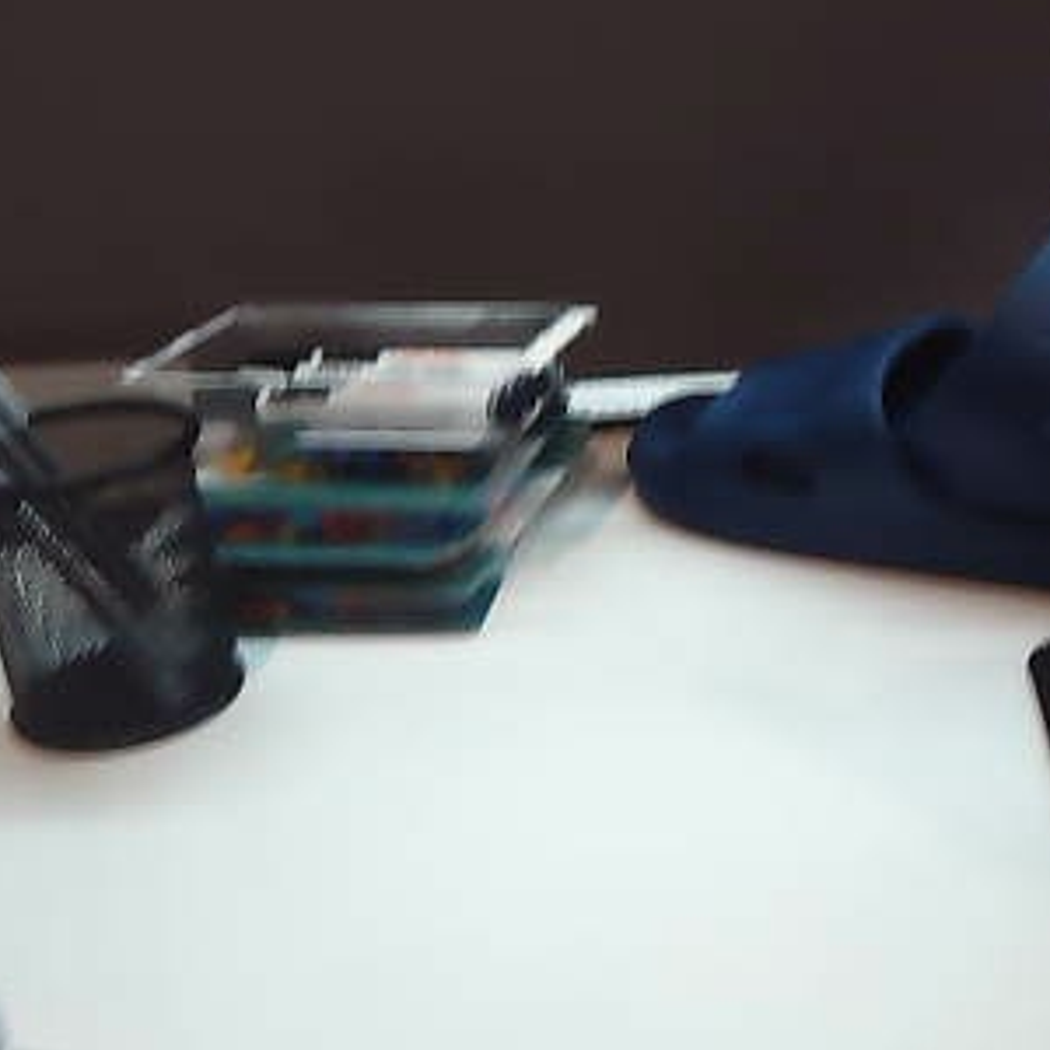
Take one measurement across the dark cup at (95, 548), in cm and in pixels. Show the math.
True span ≈ 12.4 cm
Edge pixels: (46, 410), (162, 736)
Span in the image = √((162 - 46)² + (736 - 410)²) = 346 px
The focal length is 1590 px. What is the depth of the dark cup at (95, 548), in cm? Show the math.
Depth = focal length · true span / span in the image = 1590 · 12.4 / 346 = 57.0 cm
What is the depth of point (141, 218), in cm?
76.9
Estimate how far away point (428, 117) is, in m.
0.732
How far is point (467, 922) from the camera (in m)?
0.445
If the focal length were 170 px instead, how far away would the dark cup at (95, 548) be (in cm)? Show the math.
Depth = focal length · true span / span in the image = 170 · 12.4 / 346 = 6.1 cm
